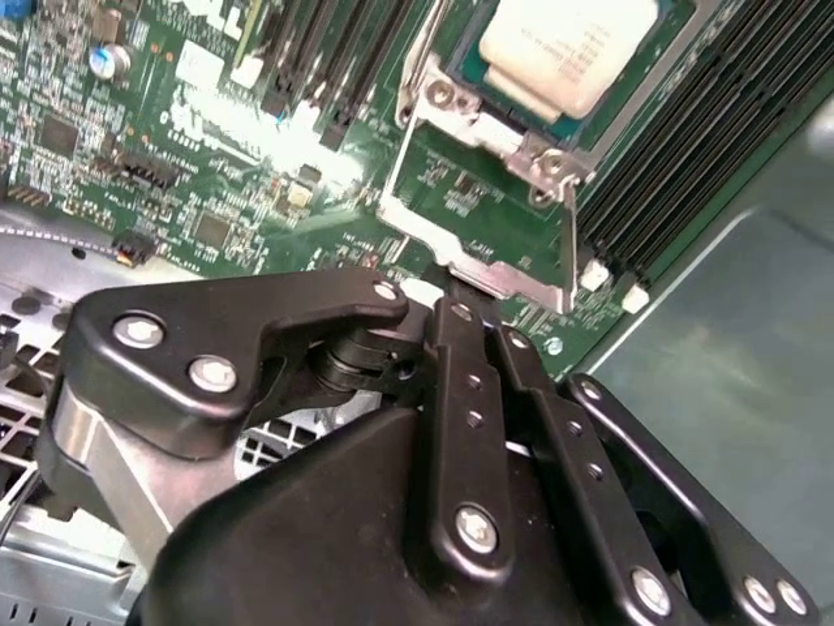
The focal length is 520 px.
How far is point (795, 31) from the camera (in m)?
0.160
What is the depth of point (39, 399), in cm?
19.8
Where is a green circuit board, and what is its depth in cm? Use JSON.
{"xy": [241, 214], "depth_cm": 19.3}
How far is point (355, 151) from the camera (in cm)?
18.1
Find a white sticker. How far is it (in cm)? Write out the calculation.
Position in the image: (198, 68)
Endpoints: (191, 83), (207, 50)
Apparent span = √((207 - 191)² + (83 - 50)²) = 37 px
Actual span ≈ 1.2 cm
Depth = focal length · actual span / apparent span = 520 · 1.2 / 37 = 16.9 cm
